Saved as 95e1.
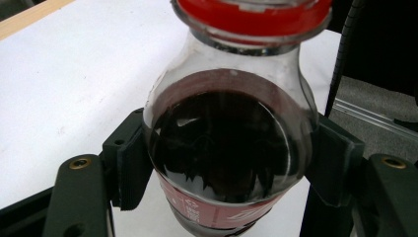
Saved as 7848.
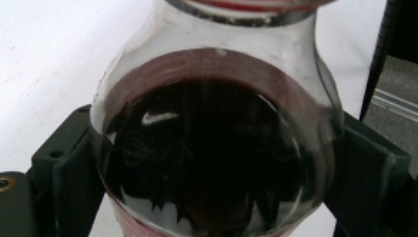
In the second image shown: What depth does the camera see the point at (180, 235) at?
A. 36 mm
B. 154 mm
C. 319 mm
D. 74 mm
D. 74 mm
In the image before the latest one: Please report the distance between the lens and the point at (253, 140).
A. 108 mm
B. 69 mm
B. 69 mm
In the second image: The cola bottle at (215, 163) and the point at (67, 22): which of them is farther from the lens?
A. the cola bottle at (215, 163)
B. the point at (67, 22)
B. the point at (67, 22)
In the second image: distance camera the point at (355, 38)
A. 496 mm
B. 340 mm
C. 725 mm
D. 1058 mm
B. 340 mm
